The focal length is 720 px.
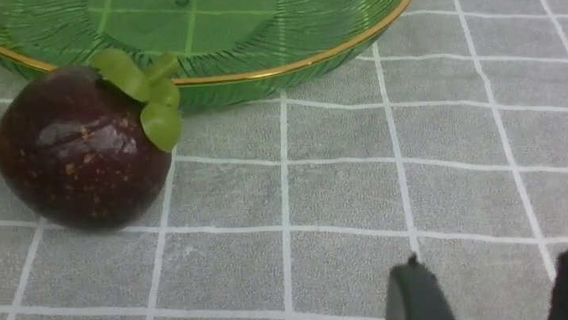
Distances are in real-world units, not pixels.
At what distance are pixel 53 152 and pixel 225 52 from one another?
14.8 cm

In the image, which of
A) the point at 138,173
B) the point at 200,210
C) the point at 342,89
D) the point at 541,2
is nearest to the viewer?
the point at 138,173

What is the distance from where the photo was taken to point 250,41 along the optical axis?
1.243 feet

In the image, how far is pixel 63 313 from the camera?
0.256 metres

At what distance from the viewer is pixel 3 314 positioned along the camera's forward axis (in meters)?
0.254

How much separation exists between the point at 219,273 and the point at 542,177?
14.3cm

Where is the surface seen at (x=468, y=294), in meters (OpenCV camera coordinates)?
(0.066, 0.048, 0.271)

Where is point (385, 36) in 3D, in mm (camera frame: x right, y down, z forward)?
(53, -65, 385)

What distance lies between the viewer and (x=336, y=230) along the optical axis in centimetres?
28.9

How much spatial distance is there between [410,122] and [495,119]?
3.8cm

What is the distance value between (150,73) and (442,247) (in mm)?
130

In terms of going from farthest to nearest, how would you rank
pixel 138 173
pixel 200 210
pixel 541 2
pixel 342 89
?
1. pixel 541 2
2. pixel 342 89
3. pixel 200 210
4. pixel 138 173

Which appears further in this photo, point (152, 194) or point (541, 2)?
point (541, 2)

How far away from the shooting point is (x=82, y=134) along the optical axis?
24.3 cm

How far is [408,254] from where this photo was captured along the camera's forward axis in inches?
11.10

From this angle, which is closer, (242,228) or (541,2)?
(242,228)

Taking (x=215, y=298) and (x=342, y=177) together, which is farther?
(x=342, y=177)

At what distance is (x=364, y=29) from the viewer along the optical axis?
0.364 m

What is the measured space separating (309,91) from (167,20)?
97mm

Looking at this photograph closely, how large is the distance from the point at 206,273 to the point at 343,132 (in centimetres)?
9.8

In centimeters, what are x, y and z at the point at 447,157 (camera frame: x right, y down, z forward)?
(7.0, -0.1, 32.1)

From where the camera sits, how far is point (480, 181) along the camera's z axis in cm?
31.2

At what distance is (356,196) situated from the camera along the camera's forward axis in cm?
30.2
